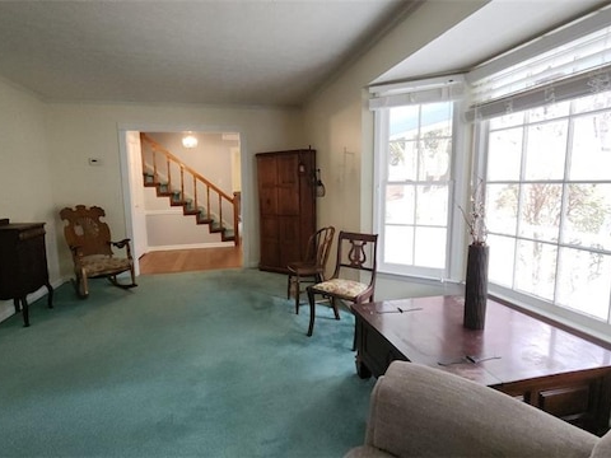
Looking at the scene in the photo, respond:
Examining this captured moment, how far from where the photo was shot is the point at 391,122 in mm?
2986

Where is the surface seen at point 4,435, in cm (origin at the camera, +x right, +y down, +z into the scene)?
(-151, 104, 157)

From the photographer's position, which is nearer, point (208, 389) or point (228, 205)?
point (208, 389)

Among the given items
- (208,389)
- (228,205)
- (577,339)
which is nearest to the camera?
(577,339)

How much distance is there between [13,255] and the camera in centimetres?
269

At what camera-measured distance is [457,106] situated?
267 centimetres

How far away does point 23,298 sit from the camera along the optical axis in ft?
9.14

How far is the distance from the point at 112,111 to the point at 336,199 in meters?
3.14

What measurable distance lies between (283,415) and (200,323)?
1.44 meters

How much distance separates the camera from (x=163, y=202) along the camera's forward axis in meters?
6.39

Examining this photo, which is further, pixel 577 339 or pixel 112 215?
pixel 112 215

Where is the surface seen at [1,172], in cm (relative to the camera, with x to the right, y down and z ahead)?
(-298, -56, 306)

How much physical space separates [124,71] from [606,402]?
4108mm

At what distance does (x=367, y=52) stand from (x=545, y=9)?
1.29m

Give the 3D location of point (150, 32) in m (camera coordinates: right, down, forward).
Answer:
(-1.12, -1.41, 2.30)

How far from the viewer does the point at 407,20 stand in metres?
2.21

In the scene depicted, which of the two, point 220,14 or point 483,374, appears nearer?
point 483,374

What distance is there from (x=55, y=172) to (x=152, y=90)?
5.58 ft

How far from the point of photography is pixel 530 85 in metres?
2.14

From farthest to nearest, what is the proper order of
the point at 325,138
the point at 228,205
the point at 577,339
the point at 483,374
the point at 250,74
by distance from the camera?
the point at 228,205
the point at 325,138
the point at 250,74
the point at 577,339
the point at 483,374

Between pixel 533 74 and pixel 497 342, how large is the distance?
1636 millimetres

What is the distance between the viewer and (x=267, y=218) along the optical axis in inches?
181

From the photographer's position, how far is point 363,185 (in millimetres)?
3114
